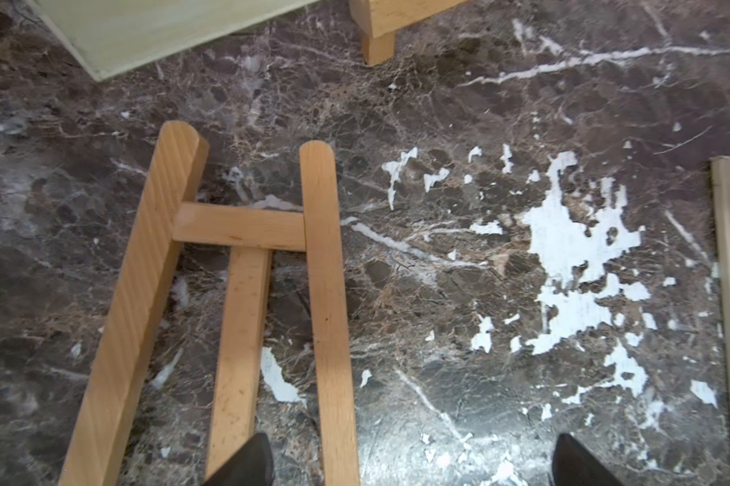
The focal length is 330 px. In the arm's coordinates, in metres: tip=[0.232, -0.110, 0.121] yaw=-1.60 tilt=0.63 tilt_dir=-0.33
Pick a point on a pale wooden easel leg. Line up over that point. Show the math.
Pale wooden easel leg: at (119, 370)
Where the gripper would land: (371, 372)
Offset right in the image ≈ -0.122 m
Offset up in the image ≈ 0.009 m
Image right, in the arm's axes = (cos(yaw), sin(yaw)) = (cos(-1.60), sin(-1.60)) = (-0.029, -1.000)
Image up, in the arm's axes = (-sin(yaw), cos(yaw)) = (1.000, -0.029)
Move = offset right × image right + offset up × image up = -0.122 × (-0.029, -1.000) + 0.009 × (1.000, -0.029) = (0.013, 0.122) m
New position = tip + move = (0.232, -0.110) + (0.013, 0.122) = (0.245, 0.012) m
Distance to move = √(0.013² + 0.122²) = 0.123 m
Already lined up (within 0.02 m)? 0.123 ≥ 0.02, so no
